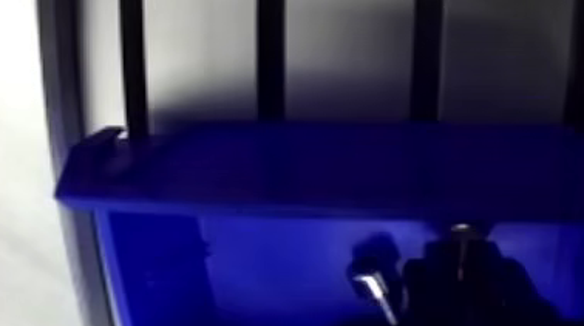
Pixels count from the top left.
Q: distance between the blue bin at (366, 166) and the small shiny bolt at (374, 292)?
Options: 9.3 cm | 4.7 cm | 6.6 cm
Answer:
6.6 cm
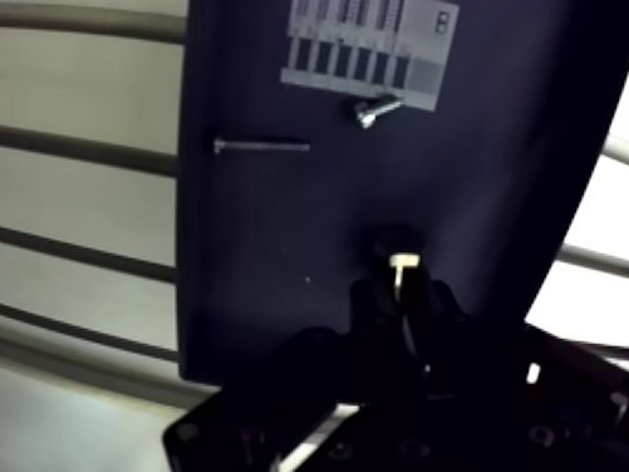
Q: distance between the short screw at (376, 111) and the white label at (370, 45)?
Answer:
2.1 cm
